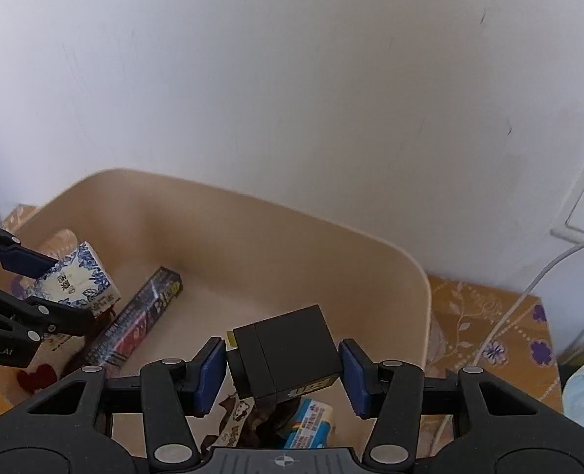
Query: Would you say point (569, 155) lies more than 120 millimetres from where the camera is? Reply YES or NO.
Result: YES
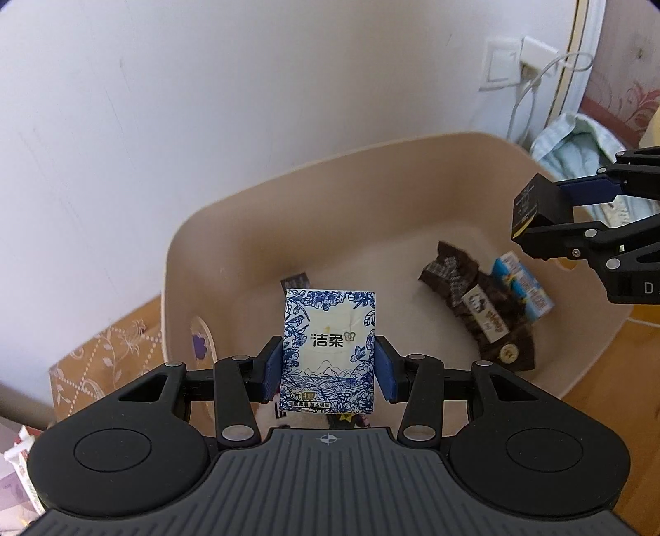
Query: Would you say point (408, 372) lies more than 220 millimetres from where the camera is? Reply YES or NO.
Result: NO
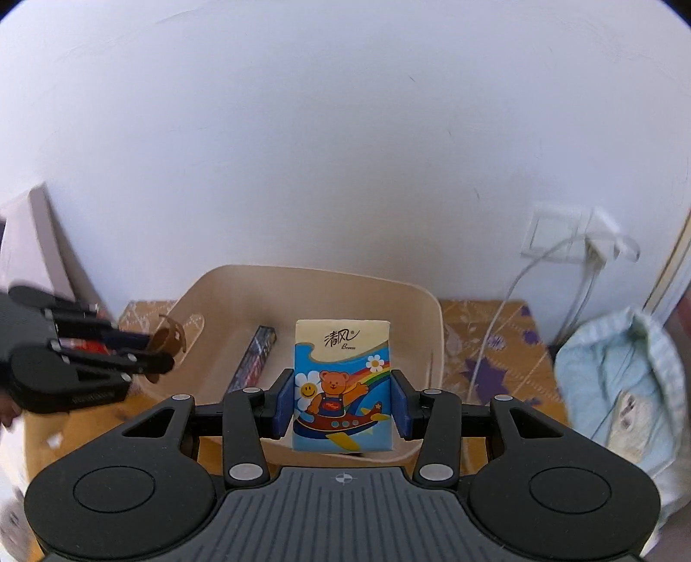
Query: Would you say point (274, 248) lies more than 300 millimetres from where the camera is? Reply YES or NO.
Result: YES
